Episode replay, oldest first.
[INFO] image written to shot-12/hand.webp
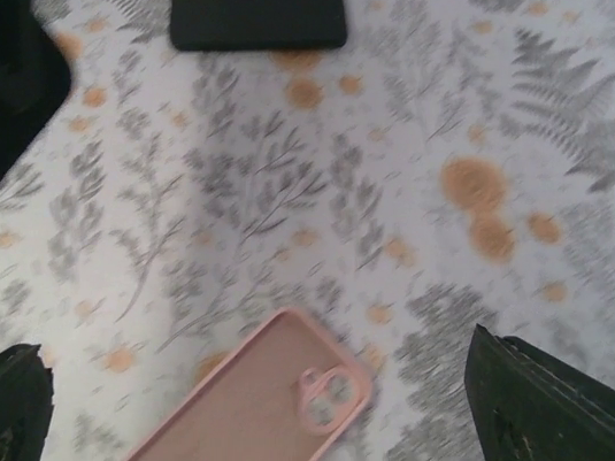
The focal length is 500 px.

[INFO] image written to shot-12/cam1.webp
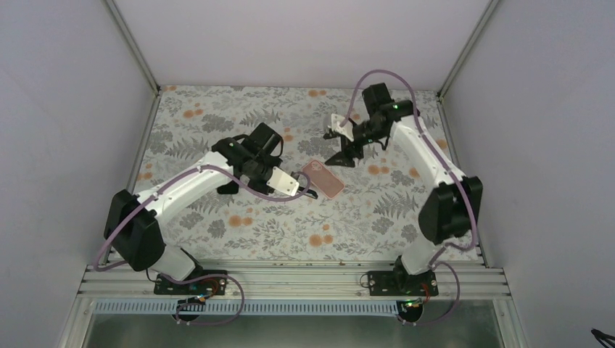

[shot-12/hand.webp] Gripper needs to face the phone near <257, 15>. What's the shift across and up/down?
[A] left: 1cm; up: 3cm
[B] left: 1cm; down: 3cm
[A]
